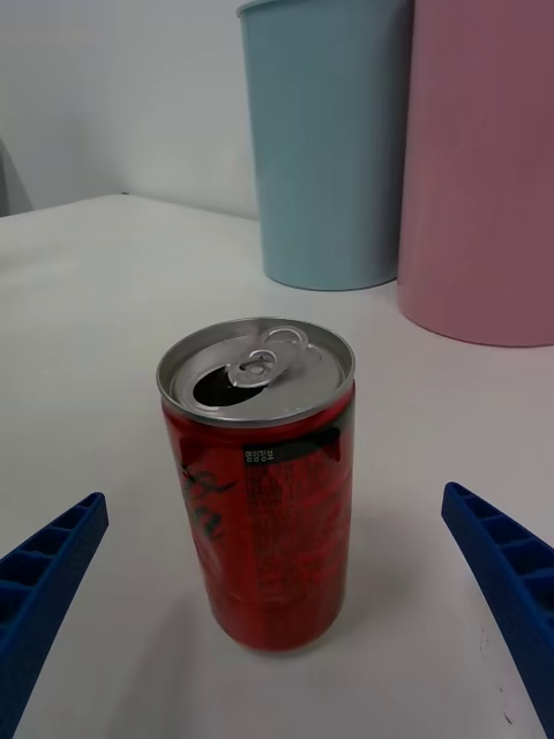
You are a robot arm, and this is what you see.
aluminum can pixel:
[260, 490]
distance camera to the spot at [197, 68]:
0.633 m
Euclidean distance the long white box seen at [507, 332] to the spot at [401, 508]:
can't see any long white box
